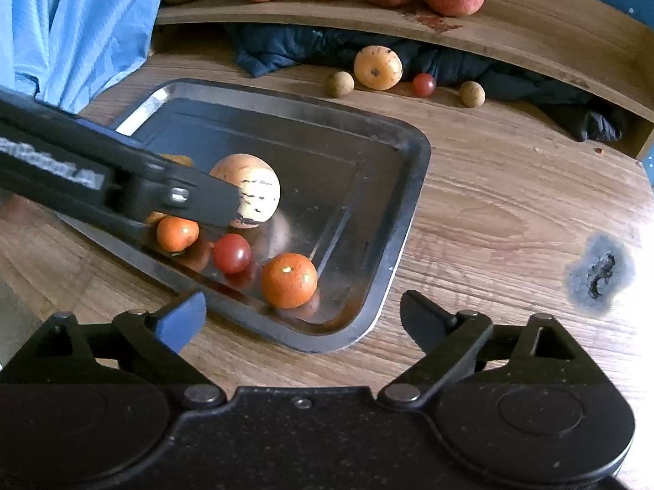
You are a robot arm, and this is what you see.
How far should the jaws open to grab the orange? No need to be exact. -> ~34 mm
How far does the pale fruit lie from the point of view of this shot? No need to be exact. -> ~211 mm
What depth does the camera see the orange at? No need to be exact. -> ~189 mm
